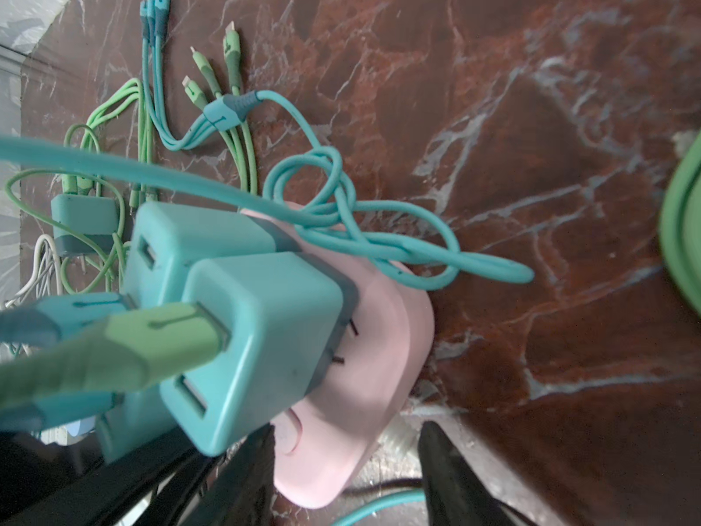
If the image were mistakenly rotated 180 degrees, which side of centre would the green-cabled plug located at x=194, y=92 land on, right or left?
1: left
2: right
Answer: 2
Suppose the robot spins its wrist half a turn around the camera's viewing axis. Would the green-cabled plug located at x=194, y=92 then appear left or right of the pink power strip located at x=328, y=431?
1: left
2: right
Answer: 2
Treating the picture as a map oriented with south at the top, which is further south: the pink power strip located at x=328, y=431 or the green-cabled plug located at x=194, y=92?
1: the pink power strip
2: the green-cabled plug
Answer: 2
